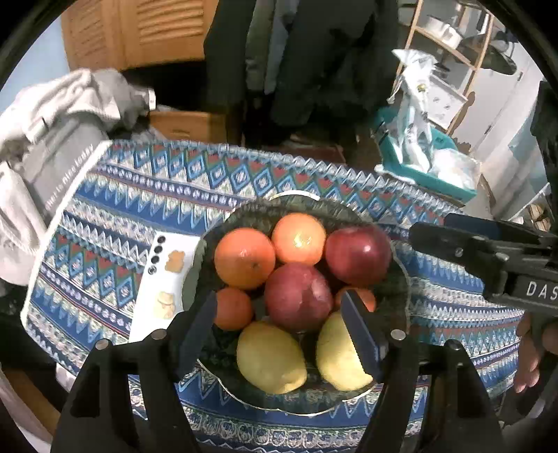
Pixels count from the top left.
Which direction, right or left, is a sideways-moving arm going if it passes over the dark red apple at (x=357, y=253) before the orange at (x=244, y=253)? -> left
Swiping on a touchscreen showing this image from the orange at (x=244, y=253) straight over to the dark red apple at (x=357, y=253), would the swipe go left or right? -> right
